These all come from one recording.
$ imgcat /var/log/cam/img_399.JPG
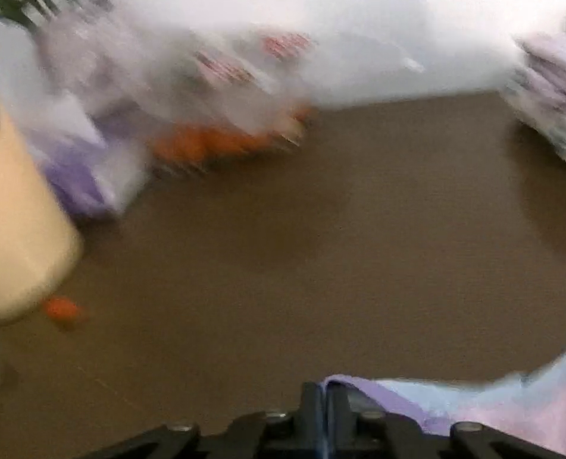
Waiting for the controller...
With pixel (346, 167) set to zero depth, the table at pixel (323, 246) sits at -94 mm.
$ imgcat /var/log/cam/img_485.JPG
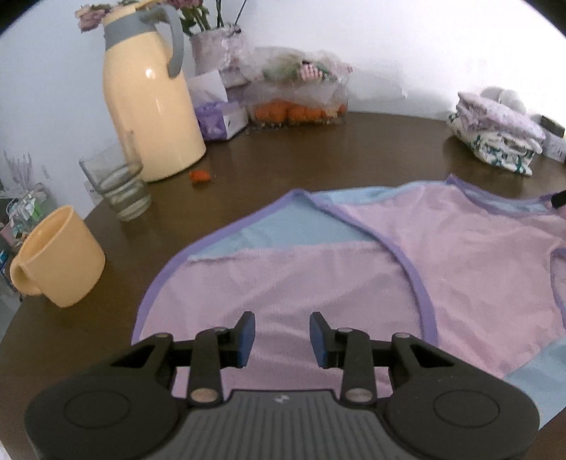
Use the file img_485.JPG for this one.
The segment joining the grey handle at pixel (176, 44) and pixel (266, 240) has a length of 312 mm.
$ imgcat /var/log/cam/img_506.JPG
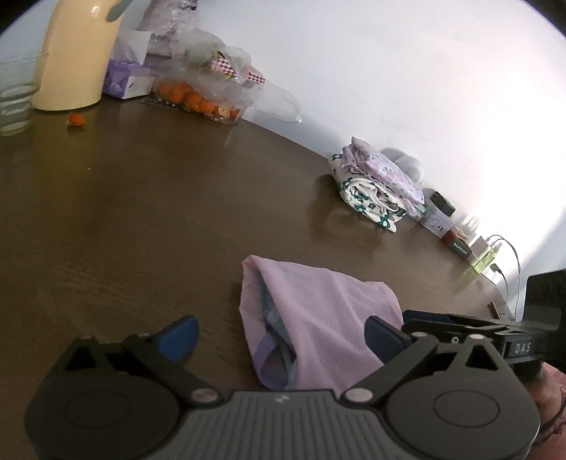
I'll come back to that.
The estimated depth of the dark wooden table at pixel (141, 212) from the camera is 209 mm.
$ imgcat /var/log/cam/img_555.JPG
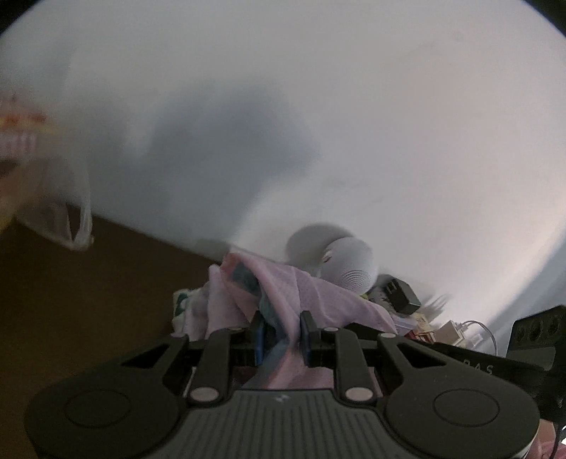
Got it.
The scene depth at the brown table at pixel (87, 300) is 192 mm.
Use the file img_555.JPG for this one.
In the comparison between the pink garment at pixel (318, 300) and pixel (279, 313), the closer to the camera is pixel (279, 313).
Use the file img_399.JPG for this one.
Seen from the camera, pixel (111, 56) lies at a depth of 459 mm.
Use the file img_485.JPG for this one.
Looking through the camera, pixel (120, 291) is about 228 mm away.
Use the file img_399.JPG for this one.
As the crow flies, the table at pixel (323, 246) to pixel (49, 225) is 271 mm.
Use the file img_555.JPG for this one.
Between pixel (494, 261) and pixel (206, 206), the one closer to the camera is pixel (206, 206).
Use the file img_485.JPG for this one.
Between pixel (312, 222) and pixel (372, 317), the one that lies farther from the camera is pixel (312, 222).
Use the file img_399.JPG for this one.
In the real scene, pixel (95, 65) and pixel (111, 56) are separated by 25 mm, point to point.
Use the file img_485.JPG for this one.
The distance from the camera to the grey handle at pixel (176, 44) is 254 mm.
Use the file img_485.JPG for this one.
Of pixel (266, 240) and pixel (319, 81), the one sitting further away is pixel (319, 81).
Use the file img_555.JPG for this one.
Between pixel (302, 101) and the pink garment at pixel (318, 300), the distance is 208 mm.
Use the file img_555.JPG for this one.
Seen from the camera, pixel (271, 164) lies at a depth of 284 mm.
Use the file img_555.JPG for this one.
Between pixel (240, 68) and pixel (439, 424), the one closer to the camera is pixel (439, 424).
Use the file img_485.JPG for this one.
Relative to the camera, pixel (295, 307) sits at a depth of 192 mm.
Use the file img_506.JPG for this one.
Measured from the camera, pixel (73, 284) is 132 mm away.
